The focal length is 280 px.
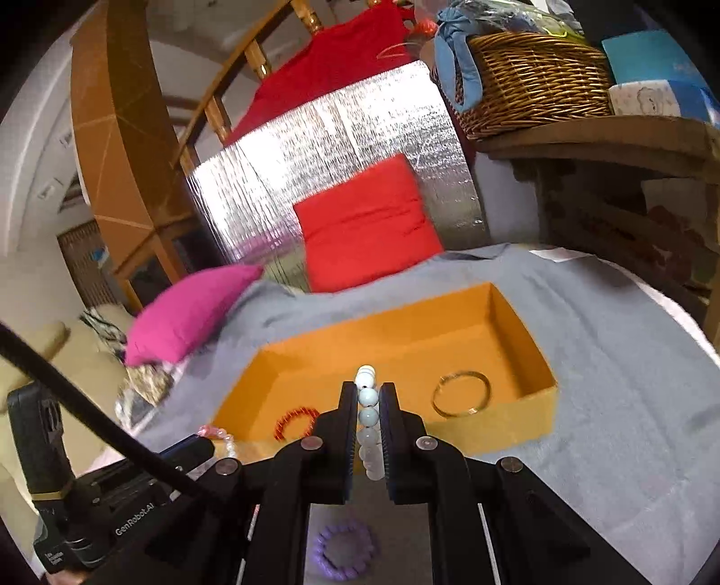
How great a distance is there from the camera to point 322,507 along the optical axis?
0.701 feet

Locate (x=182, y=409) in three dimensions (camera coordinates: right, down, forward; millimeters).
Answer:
(-393, 197, 476)

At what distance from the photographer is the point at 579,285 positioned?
325 millimetres

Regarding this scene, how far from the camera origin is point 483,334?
0.340m

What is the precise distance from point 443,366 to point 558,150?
0.456 meters

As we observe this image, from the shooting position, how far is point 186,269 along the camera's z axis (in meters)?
0.902

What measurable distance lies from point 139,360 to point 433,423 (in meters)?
0.796

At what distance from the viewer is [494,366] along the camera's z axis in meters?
0.285

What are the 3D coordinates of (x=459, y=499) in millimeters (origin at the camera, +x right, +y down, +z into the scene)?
(21, 41, 51)

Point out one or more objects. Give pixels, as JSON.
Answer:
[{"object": "purple beaded bracelet", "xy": [345, 549]}, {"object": "thin metal bangle", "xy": [461, 393]}, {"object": "pale white beaded bracelet", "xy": [368, 419]}]

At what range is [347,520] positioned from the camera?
0.195m

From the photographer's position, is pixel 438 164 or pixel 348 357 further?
pixel 438 164

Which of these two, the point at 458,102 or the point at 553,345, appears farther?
the point at 458,102

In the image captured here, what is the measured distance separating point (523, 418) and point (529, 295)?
0.801 feet

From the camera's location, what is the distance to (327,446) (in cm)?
7.8

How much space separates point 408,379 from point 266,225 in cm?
86.5

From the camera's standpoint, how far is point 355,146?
2.574 feet

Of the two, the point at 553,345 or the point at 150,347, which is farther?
the point at 150,347
